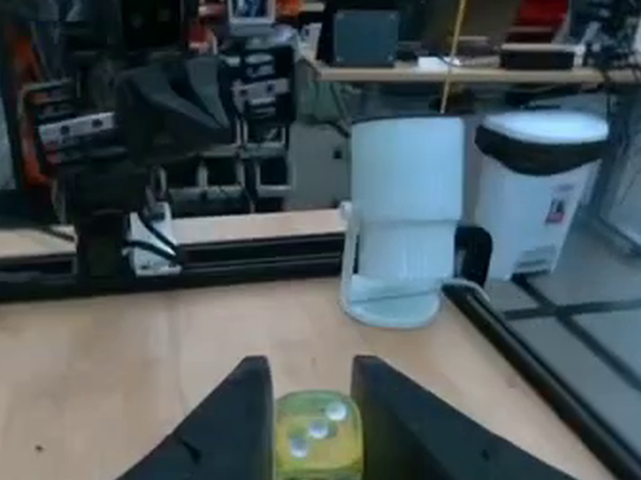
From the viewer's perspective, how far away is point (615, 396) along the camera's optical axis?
6.046 ft

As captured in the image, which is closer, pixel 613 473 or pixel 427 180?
pixel 613 473

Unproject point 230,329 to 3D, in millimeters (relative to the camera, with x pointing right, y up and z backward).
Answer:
(-87, -86, -590)

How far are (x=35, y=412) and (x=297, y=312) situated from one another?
266 millimetres

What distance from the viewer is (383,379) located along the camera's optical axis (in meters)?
0.095

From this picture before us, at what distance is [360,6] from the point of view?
7.132 ft

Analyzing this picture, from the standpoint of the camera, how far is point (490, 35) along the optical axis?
2.454m

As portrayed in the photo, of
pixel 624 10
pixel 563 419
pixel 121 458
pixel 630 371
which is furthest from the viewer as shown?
pixel 624 10

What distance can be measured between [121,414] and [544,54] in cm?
226.3

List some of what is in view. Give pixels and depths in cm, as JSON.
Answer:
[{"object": "small yellow-green die", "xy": [316, 444], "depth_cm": 9.6}]

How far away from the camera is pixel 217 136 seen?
364 mm

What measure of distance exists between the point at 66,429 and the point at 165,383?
0.091m

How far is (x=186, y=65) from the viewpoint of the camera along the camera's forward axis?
39.1 cm

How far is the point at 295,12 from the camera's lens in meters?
2.108

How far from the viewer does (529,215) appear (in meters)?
2.317

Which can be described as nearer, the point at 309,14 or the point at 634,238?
the point at 309,14

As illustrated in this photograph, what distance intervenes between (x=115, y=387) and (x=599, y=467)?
1.237ft

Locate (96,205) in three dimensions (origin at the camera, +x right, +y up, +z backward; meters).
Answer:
(-0.222, 0.034, -0.597)
